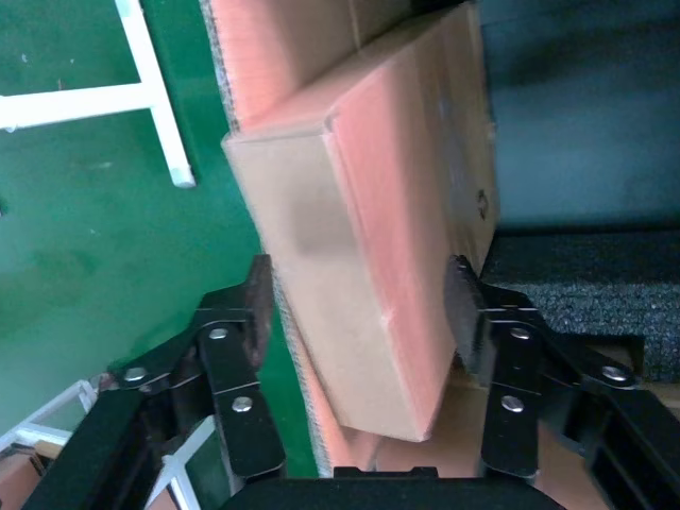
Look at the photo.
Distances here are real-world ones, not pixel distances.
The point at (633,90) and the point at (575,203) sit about 92 mm from each other.
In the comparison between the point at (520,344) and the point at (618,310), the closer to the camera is the point at (520,344).
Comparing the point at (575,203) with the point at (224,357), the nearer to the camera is the point at (224,357).
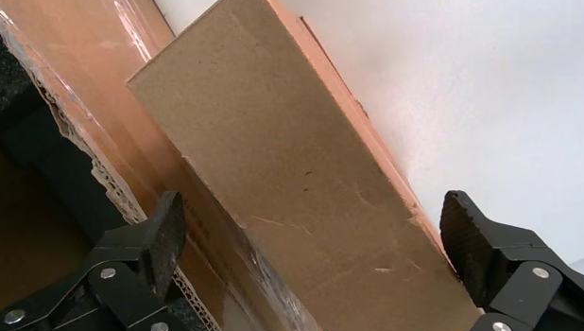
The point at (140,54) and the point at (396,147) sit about 242 mm from each other.
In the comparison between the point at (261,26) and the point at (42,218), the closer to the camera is the point at (261,26).
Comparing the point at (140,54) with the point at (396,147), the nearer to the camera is the point at (140,54).
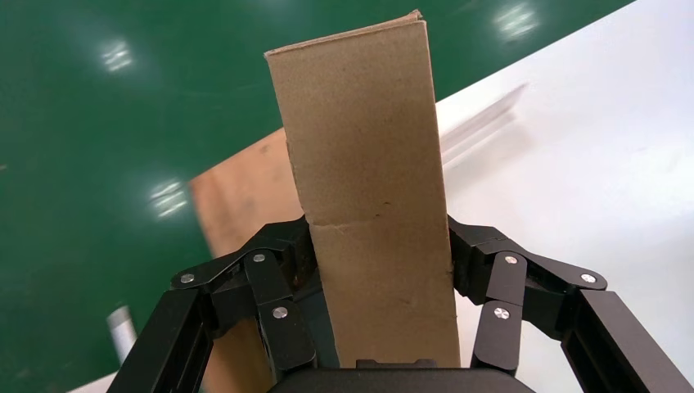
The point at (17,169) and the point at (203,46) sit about 462 mm from each other.
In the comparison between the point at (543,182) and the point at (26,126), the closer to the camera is the point at (543,182).
